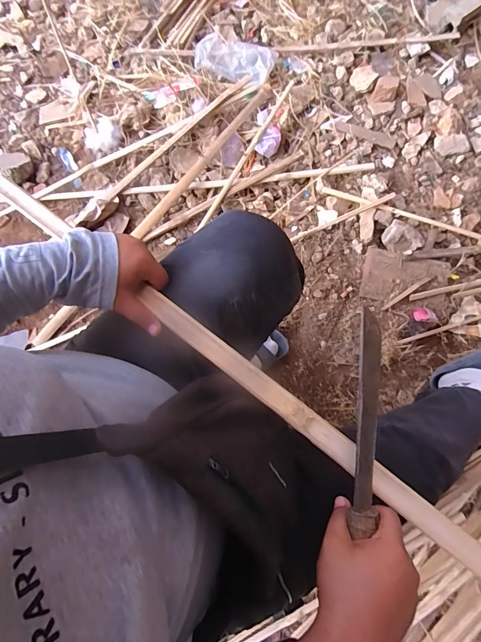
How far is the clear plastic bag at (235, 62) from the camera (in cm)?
93.6
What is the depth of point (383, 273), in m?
0.83
